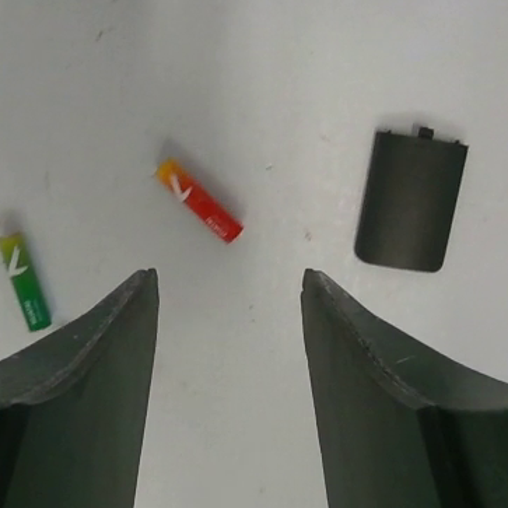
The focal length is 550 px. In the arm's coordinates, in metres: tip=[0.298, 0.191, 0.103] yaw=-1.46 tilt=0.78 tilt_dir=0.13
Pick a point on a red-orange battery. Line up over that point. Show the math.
Red-orange battery: at (172, 175)
Going straight down, the gripper lands at: (235, 242)
Offset right in the picture ~ -0.025 m
Offset up in the picture ~ 0.028 m
Picture right, in the arm's axes = (cos(yaw), sin(yaw)) = (cos(-1.46), sin(-1.46)) = (0.111, -0.994)
Picture up, in the arm's axes = (-sin(yaw), cos(yaw)) = (0.994, 0.111)
Move = offset right * picture right + offset up * picture up = -0.025 * (0.111, -0.994) + 0.028 * (0.994, 0.111) = (0.025, 0.028) m
New position = tip + move = (0.298, 0.191) + (0.025, 0.028) = (0.323, 0.219) m
Length of the move = sqrt(0.025**2 + 0.028**2) = 0.038 m
Already lined up (within 0.02 m)? 0.038 >= 0.02, so no
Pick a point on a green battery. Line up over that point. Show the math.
Green battery: at (17, 259)
Going straight down, the gripper lands at: (235, 242)
Offset right in the picture ~ -0.091 m
Offset up in the picture ~ -0.007 m
Picture right, in the arm's axes = (cos(yaw), sin(yaw)) = (cos(-1.46), sin(-1.46)) = (0.111, -0.994)
Picture up, in the arm's axes = (-sin(yaw), cos(yaw)) = (0.994, 0.111)
Move = offset right * picture right + offset up * picture up = -0.091 * (0.111, -0.994) + (-0.007) * (0.994, 0.111) = (-0.017, 0.090) m
New position = tip + move = (0.298, 0.191) + (-0.017, 0.090) = (0.281, 0.281) m
Length of the move = sqrt((-0.017)**2 + 0.090**2) = 0.092 m
Already lined up (within 0.02 m)? 0.092 >= 0.02, so no
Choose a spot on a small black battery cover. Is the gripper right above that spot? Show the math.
Small black battery cover: at (414, 177)
Going straight down, the gripper lands at: (235, 242)
Offset right in the picture ~ 0.074 m
Offset up in the picture ~ 0.027 m
Picture right, in the arm's axes = (cos(yaw), sin(yaw)) = (cos(-1.46), sin(-1.46)) = (0.111, -0.994)
Picture up, in the arm's axes = (-sin(yaw), cos(yaw)) = (0.994, 0.111)
Move = offset right * picture right + offset up * picture up = 0.074 * (0.111, -0.994) + 0.027 * (0.994, 0.111) = (0.035, -0.071) m
New position = tip + move = (0.298, 0.191) + (0.035, -0.071) = (0.333, 0.120) m
Length of the move = sqrt(0.035**2 + (-0.071)**2) = 0.079 m
Lined up (within 0.02 m)? 0.079 >= 0.02, so no
